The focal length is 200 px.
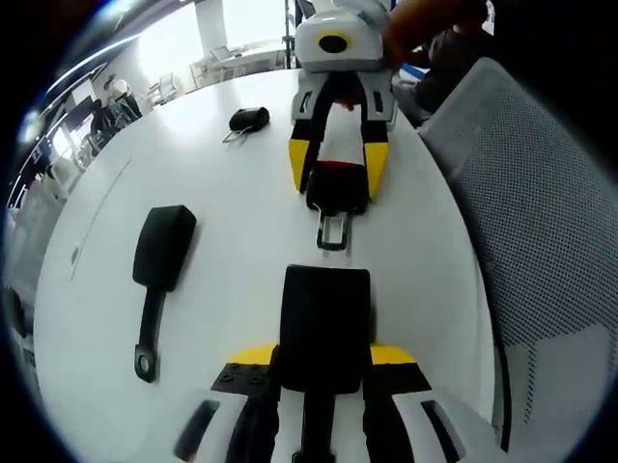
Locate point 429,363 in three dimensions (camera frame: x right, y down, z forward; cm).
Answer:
(7.7, 8.2, 11.1)

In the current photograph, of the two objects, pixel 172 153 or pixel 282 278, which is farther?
pixel 172 153

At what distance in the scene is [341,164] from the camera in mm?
167

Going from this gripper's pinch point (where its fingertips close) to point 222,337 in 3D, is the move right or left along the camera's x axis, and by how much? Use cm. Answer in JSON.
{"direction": "left", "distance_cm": 7.1}

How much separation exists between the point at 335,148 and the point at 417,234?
0.441ft

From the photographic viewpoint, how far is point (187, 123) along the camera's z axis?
11.43 inches

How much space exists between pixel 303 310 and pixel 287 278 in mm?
20

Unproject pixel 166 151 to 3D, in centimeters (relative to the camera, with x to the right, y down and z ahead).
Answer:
(-25.3, -15.7, 24.3)

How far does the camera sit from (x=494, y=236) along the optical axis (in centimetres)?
14.0

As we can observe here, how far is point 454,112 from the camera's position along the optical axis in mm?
180

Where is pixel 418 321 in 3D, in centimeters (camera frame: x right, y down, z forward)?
(7.1, 5.3, 12.6)

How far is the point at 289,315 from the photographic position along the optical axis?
0.334 ft

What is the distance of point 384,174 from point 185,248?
20.5 centimetres

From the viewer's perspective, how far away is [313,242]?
0.516 ft

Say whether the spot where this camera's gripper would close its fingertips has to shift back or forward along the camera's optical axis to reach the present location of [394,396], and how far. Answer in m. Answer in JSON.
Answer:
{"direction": "back", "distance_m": 0.061}

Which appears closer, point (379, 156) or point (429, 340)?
point (429, 340)

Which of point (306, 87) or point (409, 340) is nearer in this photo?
point (409, 340)

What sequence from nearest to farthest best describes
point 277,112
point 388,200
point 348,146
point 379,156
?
point 379,156, point 388,200, point 348,146, point 277,112

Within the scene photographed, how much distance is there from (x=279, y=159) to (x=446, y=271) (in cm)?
19.8

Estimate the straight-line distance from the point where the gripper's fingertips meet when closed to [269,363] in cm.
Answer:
4.4

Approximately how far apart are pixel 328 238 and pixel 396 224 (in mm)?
60

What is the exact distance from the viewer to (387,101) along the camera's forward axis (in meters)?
0.142

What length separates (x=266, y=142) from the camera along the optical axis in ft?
0.744

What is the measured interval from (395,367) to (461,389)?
0.094 meters

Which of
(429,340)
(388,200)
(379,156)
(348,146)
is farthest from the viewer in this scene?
(348,146)

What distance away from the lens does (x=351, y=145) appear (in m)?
0.220

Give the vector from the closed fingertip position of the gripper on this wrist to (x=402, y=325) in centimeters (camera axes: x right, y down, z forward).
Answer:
(5.4, -0.4, 1.0)
